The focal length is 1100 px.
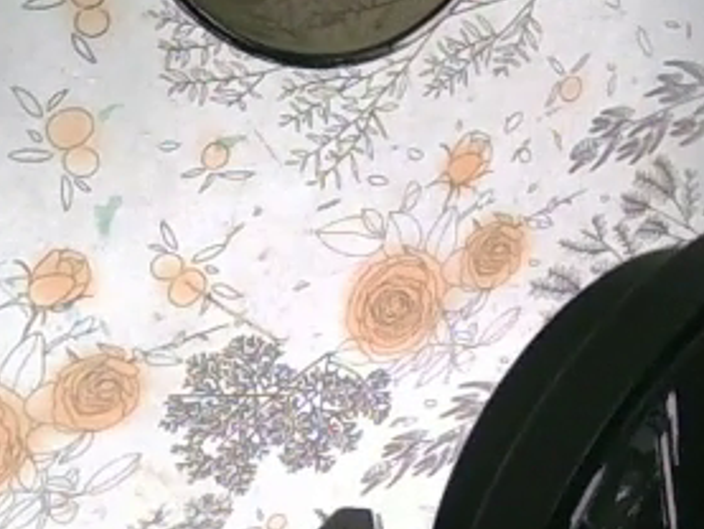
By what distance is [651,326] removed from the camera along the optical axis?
4.73 inches

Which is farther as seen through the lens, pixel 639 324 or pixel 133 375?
pixel 133 375

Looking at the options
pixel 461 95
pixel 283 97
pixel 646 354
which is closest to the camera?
pixel 646 354

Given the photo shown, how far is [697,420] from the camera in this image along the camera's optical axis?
0.16 m

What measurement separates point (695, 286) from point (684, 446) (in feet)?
0.14

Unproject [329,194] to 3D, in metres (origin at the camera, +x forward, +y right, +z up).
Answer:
(0.360, -0.006, 0.022)

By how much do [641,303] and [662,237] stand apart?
329 mm

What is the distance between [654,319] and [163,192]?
232mm

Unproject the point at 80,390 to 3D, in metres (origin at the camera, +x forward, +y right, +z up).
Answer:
(0.343, -0.082, -0.039)

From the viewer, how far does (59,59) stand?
1.008 ft

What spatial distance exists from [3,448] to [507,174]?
19.0 cm

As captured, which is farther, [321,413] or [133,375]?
[321,413]

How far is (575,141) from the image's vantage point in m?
0.40

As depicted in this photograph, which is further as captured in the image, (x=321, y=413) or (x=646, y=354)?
(x=321, y=413)

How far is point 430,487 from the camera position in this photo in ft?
1.41

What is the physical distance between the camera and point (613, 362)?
0.12 metres

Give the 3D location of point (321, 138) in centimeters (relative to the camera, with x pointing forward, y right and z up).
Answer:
(35.1, -0.8, 3.9)

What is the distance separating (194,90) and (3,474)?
130 mm

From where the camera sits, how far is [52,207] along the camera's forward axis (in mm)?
320

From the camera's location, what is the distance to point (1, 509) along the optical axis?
34.5 centimetres

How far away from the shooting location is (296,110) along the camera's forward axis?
0.34 m

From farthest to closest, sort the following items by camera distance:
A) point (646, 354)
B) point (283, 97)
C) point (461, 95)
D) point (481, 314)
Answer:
point (481, 314) → point (461, 95) → point (283, 97) → point (646, 354)

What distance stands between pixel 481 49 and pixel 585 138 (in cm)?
6.0
